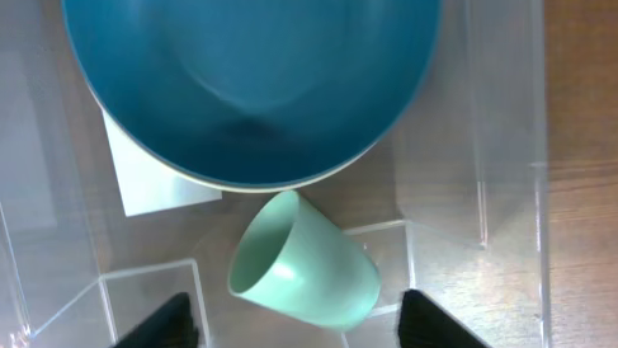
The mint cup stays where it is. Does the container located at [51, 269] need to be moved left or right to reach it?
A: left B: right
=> B
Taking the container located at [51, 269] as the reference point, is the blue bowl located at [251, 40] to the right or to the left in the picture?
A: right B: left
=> A
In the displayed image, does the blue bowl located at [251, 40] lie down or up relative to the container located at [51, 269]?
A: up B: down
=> A
